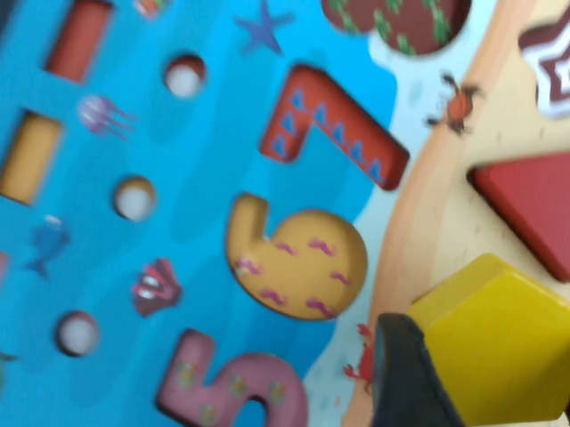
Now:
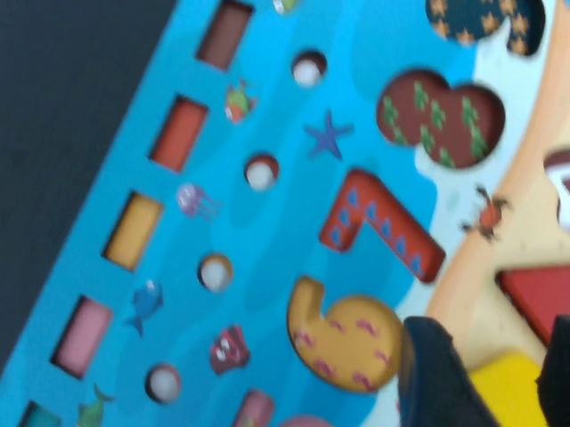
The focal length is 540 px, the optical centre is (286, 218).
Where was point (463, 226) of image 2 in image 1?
[429, 121]
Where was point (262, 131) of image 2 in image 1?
[183, 25]
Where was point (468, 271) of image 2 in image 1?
[437, 173]
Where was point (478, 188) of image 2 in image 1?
[445, 76]
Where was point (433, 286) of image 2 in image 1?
[396, 193]
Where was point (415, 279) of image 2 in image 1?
[375, 187]
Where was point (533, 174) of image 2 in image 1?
[507, 56]
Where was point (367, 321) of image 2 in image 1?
[321, 239]
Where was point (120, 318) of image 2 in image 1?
[17, 262]
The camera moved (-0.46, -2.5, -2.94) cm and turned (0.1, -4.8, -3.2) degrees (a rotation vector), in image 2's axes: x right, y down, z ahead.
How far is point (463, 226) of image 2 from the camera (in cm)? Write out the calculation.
In image 1: (429, 121)
Lens distortion: small
Corrected for the turn = (429, 121) rotated by (-0.1, 4.8, 3.2) degrees = (484, 129)
Shift in y = 129 - 226 = -97 px
Pixels from centre = 129 - 218 = -89 px
Depth = (focal length * move down - pixels from centre * move ahead) / shift = (540 * (-2.5) - (-89) * (-2.94)) / (-97) = (-1350 - 261.66) / (-97) = -1611.66 / (-97) = 16.6 cm
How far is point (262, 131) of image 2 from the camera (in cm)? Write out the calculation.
In image 1: (183, 25)
Lens distortion: small
Corrected for the turn = (183, 25) rotated by (-0.1, 4.8, 3.2) degrees = (240, 24)
Shift in y = 24 - 131 = -107 px
Pixels from centre = 24 - 218 = -194 px
Depth = (focal length * move down - pixels from centre * move ahead) / shift = (540 * (-2.5) - (-194) * (-2.94)) / (-107) = (-1350 - 570.36) / (-107) = -1920.36 / (-107) = 17.9 cm
